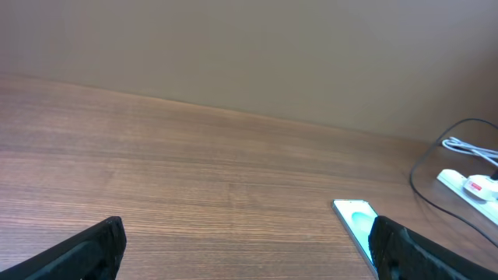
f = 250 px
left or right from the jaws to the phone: right
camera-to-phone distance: 390 mm
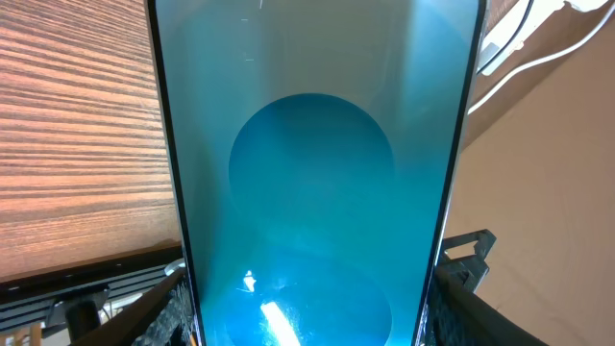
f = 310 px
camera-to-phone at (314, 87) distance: 69 mm
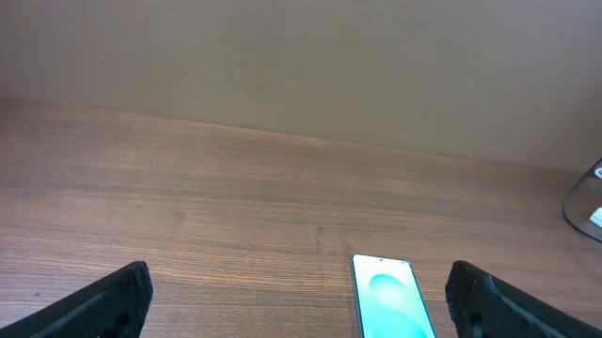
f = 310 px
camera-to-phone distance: 292 mm
